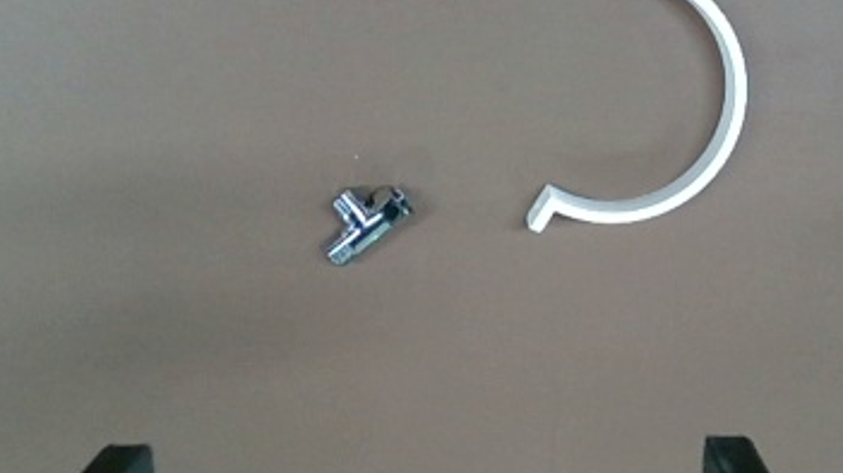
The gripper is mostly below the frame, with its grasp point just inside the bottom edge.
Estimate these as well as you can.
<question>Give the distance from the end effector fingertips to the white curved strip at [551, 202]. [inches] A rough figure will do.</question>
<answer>16in</answer>
